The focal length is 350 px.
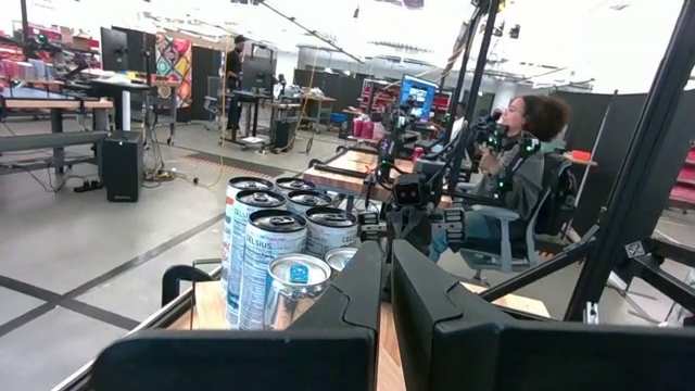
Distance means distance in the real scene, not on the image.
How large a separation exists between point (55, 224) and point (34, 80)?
1.357 metres

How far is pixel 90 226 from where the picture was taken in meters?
2.819

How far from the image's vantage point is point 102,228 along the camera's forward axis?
2.812m

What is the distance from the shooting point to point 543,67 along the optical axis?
460.3cm

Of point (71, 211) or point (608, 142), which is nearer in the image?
point (71, 211)

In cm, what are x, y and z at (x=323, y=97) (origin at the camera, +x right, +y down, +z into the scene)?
(-41.0, -155.8, 541.8)

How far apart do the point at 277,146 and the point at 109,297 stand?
3.871m

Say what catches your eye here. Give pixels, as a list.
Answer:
- person (527, 172)

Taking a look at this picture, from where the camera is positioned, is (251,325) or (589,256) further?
(589,256)

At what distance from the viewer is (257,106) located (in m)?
5.800

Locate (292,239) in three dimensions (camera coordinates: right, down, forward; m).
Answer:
(-0.050, 0.036, 0.311)

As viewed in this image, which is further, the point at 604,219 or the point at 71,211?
the point at 71,211

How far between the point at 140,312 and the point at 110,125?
2.816m

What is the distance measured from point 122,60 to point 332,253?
517.9 cm

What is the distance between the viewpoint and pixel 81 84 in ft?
11.524

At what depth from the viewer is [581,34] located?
4.330m

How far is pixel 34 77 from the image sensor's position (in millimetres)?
3109

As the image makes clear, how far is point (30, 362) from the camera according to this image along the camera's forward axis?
1499 mm
